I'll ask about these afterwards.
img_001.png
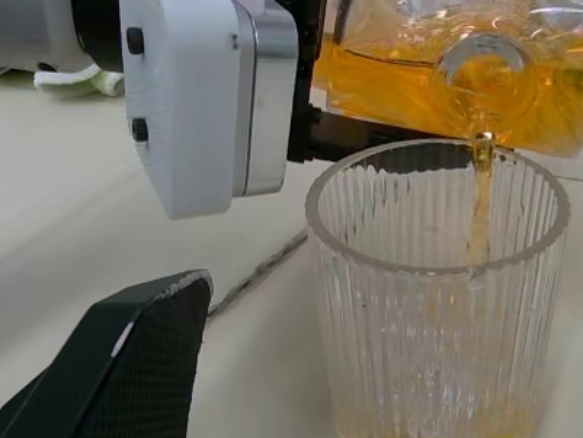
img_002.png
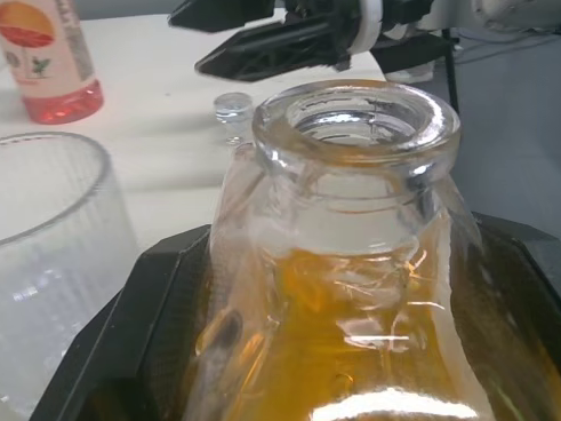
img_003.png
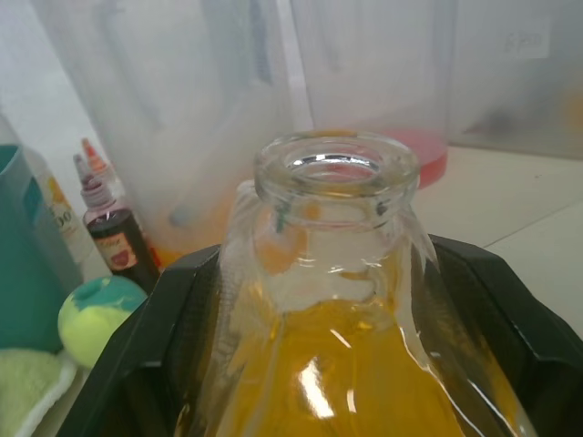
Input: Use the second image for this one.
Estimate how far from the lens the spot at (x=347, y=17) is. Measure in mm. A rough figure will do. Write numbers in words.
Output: Two hundred fifty-seven millimetres.
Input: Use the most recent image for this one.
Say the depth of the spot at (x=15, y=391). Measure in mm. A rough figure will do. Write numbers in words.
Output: Two hundred twenty-four millimetres.
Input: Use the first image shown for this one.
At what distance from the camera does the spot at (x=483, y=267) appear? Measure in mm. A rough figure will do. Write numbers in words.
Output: One hundred twenty-one millimetres.
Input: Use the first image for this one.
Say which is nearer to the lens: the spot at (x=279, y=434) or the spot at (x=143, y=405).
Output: The spot at (x=143, y=405).
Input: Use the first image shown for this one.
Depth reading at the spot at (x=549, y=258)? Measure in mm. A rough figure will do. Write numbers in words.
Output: One hundred twenty-four millimetres.
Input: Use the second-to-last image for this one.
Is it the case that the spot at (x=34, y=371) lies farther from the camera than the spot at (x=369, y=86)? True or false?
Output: True.
